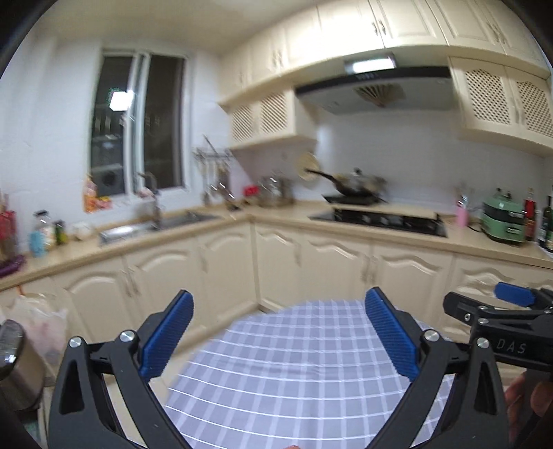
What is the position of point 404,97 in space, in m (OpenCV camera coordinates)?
(0.780, -0.828, 0.941)

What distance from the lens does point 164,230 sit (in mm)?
1098

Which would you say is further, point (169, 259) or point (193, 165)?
point (193, 165)

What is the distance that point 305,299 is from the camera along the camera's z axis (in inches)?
49.59

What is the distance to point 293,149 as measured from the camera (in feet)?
5.703

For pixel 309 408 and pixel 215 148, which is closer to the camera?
pixel 309 408

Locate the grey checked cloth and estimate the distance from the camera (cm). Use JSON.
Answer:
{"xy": [305, 366], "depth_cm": 33.1}

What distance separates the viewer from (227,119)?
1.766m

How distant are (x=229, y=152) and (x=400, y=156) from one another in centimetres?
144.7

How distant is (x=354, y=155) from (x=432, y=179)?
586 mm

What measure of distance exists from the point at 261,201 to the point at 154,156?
3.217ft

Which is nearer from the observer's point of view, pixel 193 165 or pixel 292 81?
pixel 292 81

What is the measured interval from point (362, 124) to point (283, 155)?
768 millimetres

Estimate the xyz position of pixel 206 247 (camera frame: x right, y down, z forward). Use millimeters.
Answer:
(-413, 90, 1189)

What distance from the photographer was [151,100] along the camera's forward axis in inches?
50.02

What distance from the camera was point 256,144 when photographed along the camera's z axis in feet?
5.526

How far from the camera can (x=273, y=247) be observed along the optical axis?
134.3 cm

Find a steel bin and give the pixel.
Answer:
(17,366)

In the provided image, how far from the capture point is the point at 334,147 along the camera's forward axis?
1.496m
